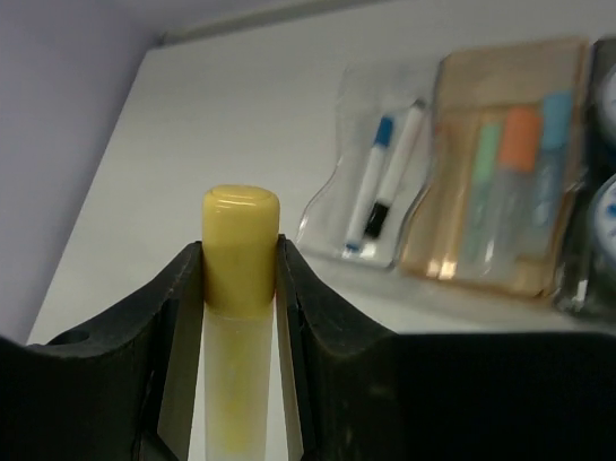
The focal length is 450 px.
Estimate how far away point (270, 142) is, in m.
0.479
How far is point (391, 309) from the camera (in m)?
0.332
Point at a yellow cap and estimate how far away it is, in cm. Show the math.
Location: (240, 215)
Edges: (240, 185), (240, 316)
Apparent size = 316 − 185 = 131 px
Real size ≈ 4.1 cm
Depth = focal length × real size / apparent size = 450 × 4.1 / 131 = 14.1 cm
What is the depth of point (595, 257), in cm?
22.2
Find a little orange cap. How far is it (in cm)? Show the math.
Location: (523, 122)
Edges: (502, 135), (538, 142)
Apparent size = √((538 − 502)² + (142 − 135)²) = 37 px
Real size ≈ 2.3 cm
Depth = focal length × real size / apparent size = 450 × 2.3 / 37 = 28.0 cm
